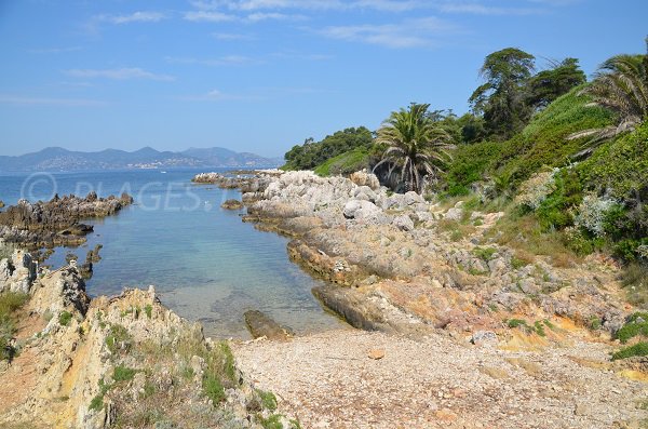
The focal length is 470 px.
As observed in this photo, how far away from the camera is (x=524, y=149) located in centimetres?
3117

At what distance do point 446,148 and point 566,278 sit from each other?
982 inches

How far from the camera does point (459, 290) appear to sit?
17938mm

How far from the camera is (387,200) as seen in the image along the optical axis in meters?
36.4

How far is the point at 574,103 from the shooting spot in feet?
115

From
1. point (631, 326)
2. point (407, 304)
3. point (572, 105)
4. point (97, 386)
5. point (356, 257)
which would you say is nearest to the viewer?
point (97, 386)

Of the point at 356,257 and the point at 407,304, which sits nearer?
the point at 407,304

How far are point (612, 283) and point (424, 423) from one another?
10107 mm

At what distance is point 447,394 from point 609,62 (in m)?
22.3

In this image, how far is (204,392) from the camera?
26.5 ft

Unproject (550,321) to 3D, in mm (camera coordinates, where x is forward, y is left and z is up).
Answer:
(14367, -6886, -3254)

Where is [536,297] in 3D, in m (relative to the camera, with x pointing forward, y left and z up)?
(15.39, -6.92, -2.71)

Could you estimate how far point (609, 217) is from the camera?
1752cm

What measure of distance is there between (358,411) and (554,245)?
12658 mm

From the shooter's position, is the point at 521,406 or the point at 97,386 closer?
the point at 97,386

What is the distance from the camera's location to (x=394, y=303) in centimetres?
1692

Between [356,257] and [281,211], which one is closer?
[356,257]

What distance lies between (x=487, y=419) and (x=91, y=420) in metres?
7.16

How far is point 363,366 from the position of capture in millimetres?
12305

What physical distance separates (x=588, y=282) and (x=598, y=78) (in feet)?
45.7

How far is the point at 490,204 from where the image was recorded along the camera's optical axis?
2698 centimetres

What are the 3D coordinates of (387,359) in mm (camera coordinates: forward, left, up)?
(12781, -1711, -3918)

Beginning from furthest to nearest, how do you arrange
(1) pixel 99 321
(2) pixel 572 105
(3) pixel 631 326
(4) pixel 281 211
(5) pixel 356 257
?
1. (4) pixel 281 211
2. (2) pixel 572 105
3. (5) pixel 356 257
4. (3) pixel 631 326
5. (1) pixel 99 321
